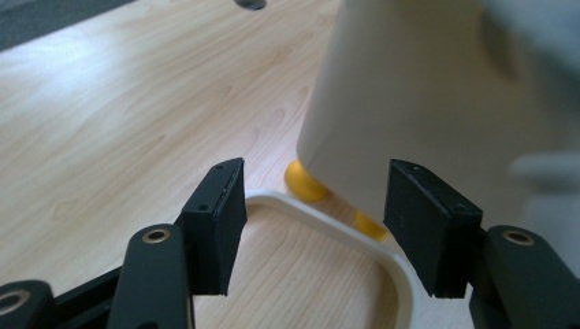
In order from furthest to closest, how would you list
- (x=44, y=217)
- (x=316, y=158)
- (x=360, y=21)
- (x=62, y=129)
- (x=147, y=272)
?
(x=62, y=129), (x=44, y=217), (x=316, y=158), (x=360, y=21), (x=147, y=272)

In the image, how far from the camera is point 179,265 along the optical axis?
0.207ft

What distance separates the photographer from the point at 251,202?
0.901ft

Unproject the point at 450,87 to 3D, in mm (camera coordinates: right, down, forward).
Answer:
(73, -35, 133)

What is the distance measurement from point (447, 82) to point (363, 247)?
182 mm

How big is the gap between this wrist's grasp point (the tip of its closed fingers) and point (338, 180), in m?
0.095

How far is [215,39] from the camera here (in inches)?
14.89

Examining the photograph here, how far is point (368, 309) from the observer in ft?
0.821

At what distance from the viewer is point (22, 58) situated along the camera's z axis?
0.306 m

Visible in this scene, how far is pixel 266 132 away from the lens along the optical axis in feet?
1.055

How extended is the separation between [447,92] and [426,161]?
40 millimetres

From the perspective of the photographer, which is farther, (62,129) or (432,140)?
(62,129)

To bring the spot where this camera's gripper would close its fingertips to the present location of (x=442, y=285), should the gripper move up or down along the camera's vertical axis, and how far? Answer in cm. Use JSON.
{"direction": "down", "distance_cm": 2.3}

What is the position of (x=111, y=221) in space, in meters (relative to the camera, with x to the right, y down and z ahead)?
(-0.147, 0.047, 0.243)

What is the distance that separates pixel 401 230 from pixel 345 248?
189mm

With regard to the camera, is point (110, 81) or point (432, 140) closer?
point (432, 140)

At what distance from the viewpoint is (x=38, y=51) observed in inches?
12.38

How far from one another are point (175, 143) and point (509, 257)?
0.283 m

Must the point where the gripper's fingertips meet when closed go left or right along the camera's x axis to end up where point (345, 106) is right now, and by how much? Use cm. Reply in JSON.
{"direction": "right", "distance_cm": 2.1}

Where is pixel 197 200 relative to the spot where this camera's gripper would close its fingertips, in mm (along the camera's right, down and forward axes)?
(-35, 2, -33)

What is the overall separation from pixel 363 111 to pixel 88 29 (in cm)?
35.4

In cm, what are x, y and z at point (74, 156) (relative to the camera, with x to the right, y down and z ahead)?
(-19.3, -0.7, 26.4)

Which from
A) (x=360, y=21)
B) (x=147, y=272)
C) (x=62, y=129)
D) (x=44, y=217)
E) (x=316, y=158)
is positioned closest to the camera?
(x=147, y=272)

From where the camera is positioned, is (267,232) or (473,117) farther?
(267,232)

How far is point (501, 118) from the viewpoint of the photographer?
0.430 feet

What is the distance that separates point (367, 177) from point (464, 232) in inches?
4.67

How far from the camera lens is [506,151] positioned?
139 millimetres
